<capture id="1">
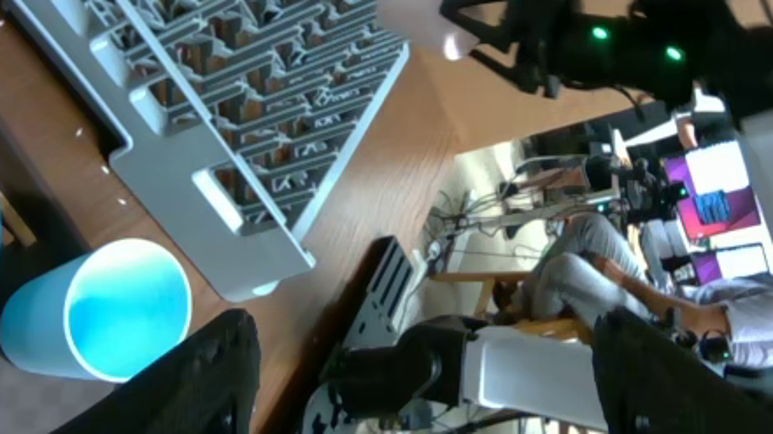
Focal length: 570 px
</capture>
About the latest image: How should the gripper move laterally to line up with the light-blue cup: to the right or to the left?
left
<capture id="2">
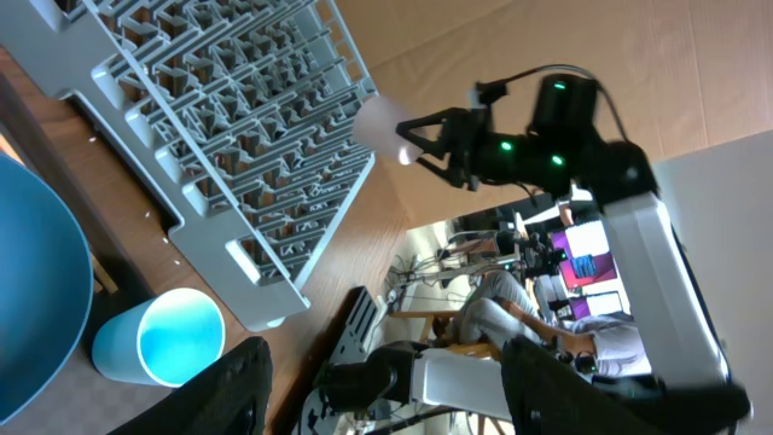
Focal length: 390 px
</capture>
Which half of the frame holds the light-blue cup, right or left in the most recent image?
left
